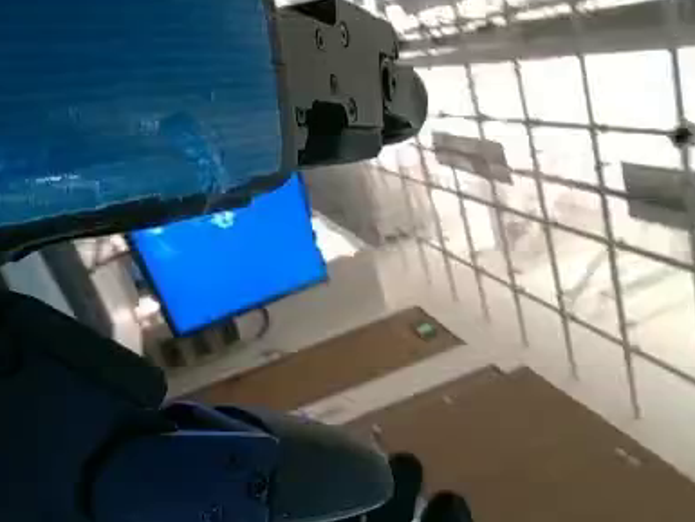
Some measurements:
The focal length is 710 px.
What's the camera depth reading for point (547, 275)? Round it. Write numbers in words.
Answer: Four hundred fourteen centimetres.
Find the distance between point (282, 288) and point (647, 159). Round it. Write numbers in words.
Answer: Two hundred twenty-three centimetres.
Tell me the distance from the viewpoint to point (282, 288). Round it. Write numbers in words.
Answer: One hundred forty-five centimetres.
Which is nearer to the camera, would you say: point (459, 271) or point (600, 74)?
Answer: Point (600, 74).
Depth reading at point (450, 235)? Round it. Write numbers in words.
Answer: Four hundred ninety-six centimetres.
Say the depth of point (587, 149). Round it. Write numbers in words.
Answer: Three hundred forty-six centimetres.
